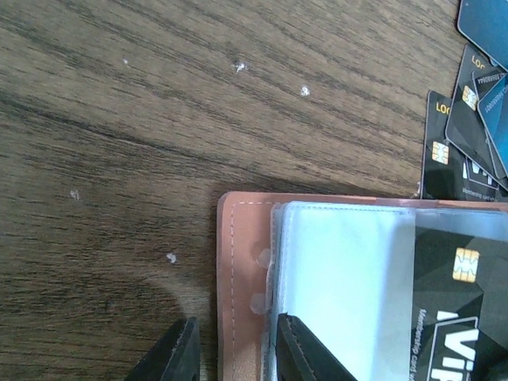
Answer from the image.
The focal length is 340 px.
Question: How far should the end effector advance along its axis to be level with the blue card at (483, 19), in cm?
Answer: around 12.1 centimeters

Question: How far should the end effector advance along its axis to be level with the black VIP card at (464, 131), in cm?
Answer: around 8.7 centimeters

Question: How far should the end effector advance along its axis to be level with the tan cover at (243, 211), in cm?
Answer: around 2.1 centimeters

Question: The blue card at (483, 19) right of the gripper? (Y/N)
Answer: Y

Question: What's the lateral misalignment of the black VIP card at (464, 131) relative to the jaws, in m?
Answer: right 0.106 meters

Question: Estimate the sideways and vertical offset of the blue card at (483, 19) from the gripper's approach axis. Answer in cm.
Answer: right 12.2 centimeters and up 8.8 centimeters

